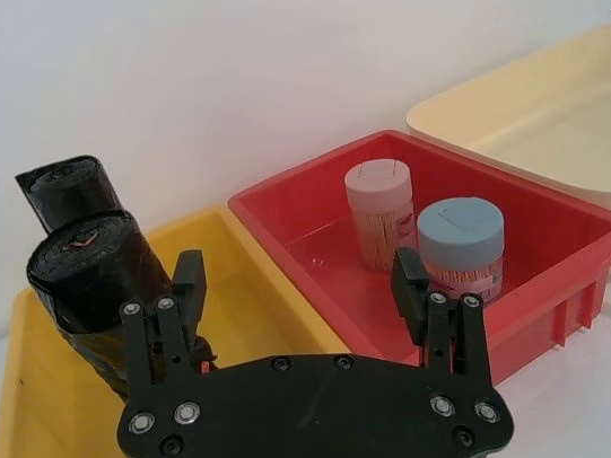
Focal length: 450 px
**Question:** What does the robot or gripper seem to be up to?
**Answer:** It seems to be picking up or sorting items among the coloured bins.

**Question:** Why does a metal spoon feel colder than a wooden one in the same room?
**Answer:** Metal conducts heat away from your hand faster than wood does.

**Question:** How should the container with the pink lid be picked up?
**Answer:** Grip it gently around its sides and keep it upright so the contents don't spill if the lid comes loose.

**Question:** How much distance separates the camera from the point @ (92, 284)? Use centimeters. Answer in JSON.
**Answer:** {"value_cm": 17.1}

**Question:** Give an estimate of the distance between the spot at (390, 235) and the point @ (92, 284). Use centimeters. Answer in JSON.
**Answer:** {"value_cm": 23.2}

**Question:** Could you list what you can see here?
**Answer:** There are yellow, red and cream plastic trays, two lidded containers, some black plastic-looking rolls or bundles, and a black gripper.

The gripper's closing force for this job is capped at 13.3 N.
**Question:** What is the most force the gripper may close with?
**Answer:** 13.3 N

